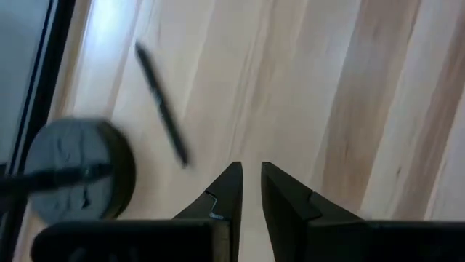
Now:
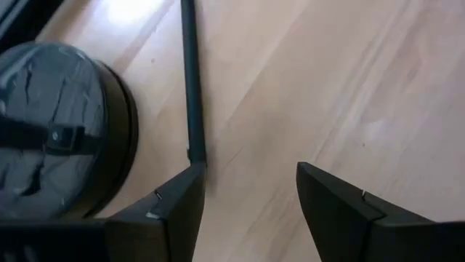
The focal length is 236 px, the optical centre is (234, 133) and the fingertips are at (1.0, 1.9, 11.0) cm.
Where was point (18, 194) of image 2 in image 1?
[79, 209]
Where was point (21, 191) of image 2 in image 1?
[80, 207]
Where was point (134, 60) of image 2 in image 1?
[115, 108]
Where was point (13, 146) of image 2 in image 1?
[66, 184]
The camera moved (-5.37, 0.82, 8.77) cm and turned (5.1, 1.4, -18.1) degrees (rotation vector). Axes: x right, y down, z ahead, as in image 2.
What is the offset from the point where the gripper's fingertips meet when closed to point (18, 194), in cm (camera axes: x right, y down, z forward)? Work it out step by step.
Match in image 1: (79, 209)
Lens distortion: small
Without the rotation = (79, 209) rotated by (-5.1, -1.4, 18.1) degrees = (47, 178)
Shift in x = 47 - 18 = 29 px
Pixels from centre = 47 - 234 = -187 px
Depth = (focal length * move right - pixels from centre * move ahead) / shift = (236 * (-5.37) - (-187) * 8.77) / 29 = (-1267.32 - (-1639.99)) / 29 = 372.67 / 29 = 12.9 cm
Right of the camera ~ -12.0 cm
Down from the camera ~ 3.4 cm
From the fingertips = (right, down, depth) - fingertips = (-12.0, 3.4, 12.9) - (1.0, 1.9, 11.0) = (-13.0, 1.5, 1.9) cm
Would the fingertips close on that exact spot? no
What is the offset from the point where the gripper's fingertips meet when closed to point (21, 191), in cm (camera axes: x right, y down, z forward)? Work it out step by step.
Match in image 1: (80, 207)
Lens distortion: small
Without the rotation = (80, 207) rotated by (-5.1, -1.4, 18.1) degrees = (49, 177)
Shift in x = 49 - 21 = 28 px
Pixels from centre = 49 - 234 = -185 px
Depth = (focal length * move right - pixels from centre * move ahead) / shift = (236 * (-5.37) - (-185) * 8.77) / 28 = (-1267.32 - (-1622.45)) / 28 = 355.13 / 28 = 12.7 cm
Right of the camera = (x - centre x) * depth / focal length = (21 - 234) * 12.7 / 236 = -11.5 cm
Down from the camera = (y - centre y) * depth / focal length = (191 - 133) * 12.7 / 236 = 3.1 cm
From the fingertips = (right, down, depth) - fingertips = (-11.5, 3.1, 12.7) - (1.0, 1.9, 11.0) = (-12.5, 1.2, 1.7) cm
Would the fingertips close on that exact spot? no
